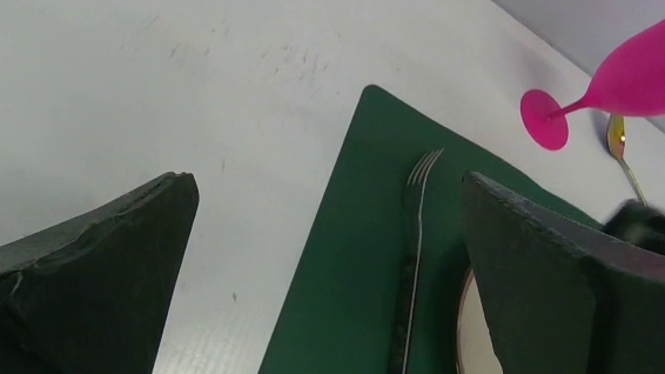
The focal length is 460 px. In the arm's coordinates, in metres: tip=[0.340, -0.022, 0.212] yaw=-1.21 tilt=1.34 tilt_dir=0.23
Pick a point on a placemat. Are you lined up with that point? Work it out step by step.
Placemat: at (327, 354)
Spot straight below the gripper: (189, 261)
Gap right in the image ≈ 0.103 m
Gap up in the image ≈ -0.057 m
Image right, in the arm's axes = (cos(yaw), sin(yaw)) = (cos(-1.21), sin(-1.21)) = (0.353, -0.936)
Image up, in the arm's axes = (-sin(yaw), cos(yaw)) = (0.936, 0.353)
Move = gap right × image right + gap up × image up = 0.103 × (0.353, -0.936) + (-0.057) × (0.936, 0.353) = (-0.017, -0.117) m
New position = tip + move = (0.340, -0.022) + (-0.017, -0.117) = (0.323, -0.139) m
Length of the move = √((-0.017)² + (-0.117)²) = 0.118 m
Lined up (within 0.02 m)? 0.118 ≥ 0.02, so no
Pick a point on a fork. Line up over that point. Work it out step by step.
Fork: at (418, 178)
Spot straight below the gripper: (189, 261)
Gap right in the image ≈ 0.192 m
Gap up in the image ≈ 0.086 m
Image right, in the arm's axes = (cos(yaw), sin(yaw)) = (cos(-1.21), sin(-1.21)) = (0.353, -0.936)
Image up, in the arm's axes = (-sin(yaw), cos(yaw)) = (0.936, 0.353)
Move = gap right × image right + gap up × image up = 0.192 × (0.353, -0.936) + 0.086 × (0.936, 0.353) = (0.148, -0.149) m
New position = tip + move = (0.340, -0.022) + (0.148, -0.149) = (0.488, -0.171) m
Length of the move = √(0.148² + (-0.149)²) = 0.210 m
Already lined up (within 0.02 m)? 0.210 ≥ 0.02, so no
